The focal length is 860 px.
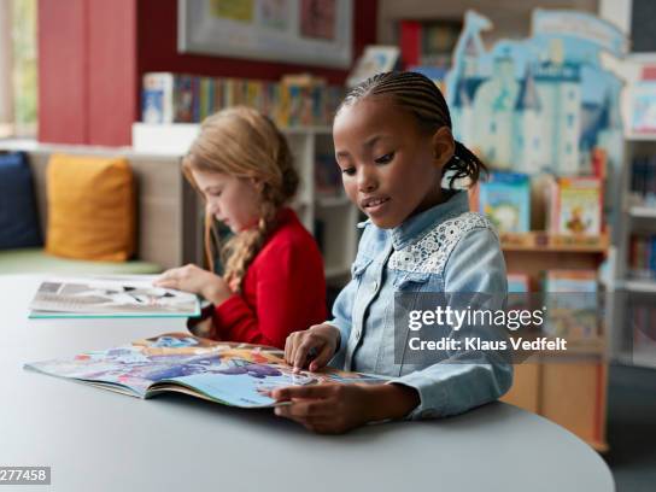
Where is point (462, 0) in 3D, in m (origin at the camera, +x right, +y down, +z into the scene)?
(0.76, -1.39, 4.87)

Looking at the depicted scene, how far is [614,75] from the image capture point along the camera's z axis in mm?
2879

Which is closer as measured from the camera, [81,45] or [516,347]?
[516,347]

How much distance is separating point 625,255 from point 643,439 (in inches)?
53.0

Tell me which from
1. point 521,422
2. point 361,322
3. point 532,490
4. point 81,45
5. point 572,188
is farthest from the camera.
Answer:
point 81,45

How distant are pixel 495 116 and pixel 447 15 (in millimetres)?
2145

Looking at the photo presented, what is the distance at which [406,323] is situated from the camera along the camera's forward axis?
3.69 ft

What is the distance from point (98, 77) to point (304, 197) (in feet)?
3.45

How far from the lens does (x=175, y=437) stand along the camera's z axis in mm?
846

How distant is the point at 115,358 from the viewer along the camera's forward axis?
111cm

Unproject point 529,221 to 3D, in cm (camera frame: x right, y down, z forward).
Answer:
(69, -8, 292)

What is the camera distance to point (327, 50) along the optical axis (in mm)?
4668

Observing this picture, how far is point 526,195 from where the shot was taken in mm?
2828

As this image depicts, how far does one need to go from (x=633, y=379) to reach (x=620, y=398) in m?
0.36

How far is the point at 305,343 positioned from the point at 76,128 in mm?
3024

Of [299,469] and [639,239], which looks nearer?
[299,469]

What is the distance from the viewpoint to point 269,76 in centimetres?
434

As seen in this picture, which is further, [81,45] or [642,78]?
[642,78]

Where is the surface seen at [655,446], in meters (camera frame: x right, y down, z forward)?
(1.16, 0.71, 3.04)

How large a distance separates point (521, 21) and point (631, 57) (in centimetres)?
93

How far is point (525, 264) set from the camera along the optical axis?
295 cm

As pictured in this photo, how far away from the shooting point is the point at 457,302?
1.01 metres

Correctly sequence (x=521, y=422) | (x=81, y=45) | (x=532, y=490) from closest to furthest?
1. (x=532, y=490)
2. (x=521, y=422)
3. (x=81, y=45)
